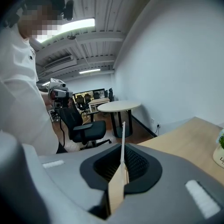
(1) Which is at a greater distance from the camera, the spot at (72, 120) or the spot at (118, 122)?
Solution: the spot at (118, 122)
(2) which one closer to camera, the spot at (130, 71) or the spot at (148, 137)?
Solution: the spot at (148, 137)
(3) Tell me the distance from the camera to the spot at (130, 116).
Solution: 151 centimetres
(4) Please tell me whether the spot at (106, 83) or the spot at (158, 93) is farther from the camera.
Solution: the spot at (106, 83)
(5) Estimate the distance that separates the spot at (130, 116) and the spot at (72, 120).
Solution: 119 centimetres
